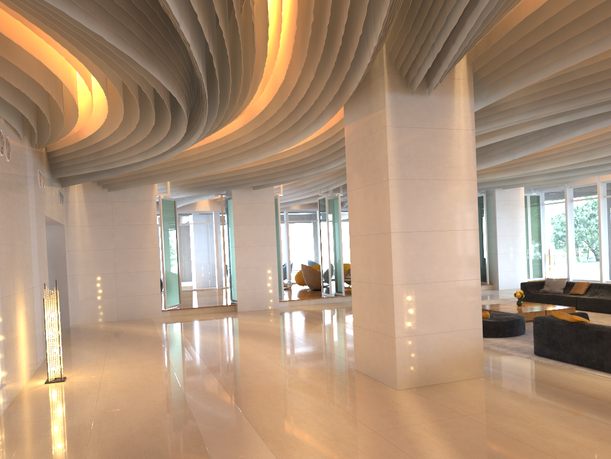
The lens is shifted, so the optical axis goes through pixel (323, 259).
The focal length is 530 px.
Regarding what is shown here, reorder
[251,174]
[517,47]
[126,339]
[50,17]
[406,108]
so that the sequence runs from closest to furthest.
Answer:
[50,17], [517,47], [406,108], [126,339], [251,174]

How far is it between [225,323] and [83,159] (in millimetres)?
4923

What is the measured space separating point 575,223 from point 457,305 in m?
14.1

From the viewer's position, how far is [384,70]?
6.22 metres

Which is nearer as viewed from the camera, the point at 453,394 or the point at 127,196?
the point at 453,394

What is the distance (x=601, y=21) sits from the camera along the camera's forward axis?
4.80 m

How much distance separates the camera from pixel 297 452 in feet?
14.8

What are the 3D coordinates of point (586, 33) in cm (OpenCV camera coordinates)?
(255, -219, 513)

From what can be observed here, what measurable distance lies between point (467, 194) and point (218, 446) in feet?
13.6

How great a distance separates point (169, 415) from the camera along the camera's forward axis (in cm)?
572

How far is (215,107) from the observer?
7.20m

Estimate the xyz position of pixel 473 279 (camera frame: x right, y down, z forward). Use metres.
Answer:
(1.89, 0.24, 6.67)

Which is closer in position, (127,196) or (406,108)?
(406,108)

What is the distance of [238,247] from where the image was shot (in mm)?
15278

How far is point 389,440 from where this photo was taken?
185 inches

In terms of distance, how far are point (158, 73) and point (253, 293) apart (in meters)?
10.5

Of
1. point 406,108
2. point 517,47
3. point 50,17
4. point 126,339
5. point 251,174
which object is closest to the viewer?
point 50,17

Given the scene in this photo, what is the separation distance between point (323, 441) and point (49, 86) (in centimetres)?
551

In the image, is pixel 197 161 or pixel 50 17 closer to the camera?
pixel 50 17

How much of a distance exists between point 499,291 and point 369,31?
1453 cm

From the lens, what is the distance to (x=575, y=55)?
544 cm

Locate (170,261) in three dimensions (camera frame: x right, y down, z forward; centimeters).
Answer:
(-444, 4, 1531)

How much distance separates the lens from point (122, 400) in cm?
638
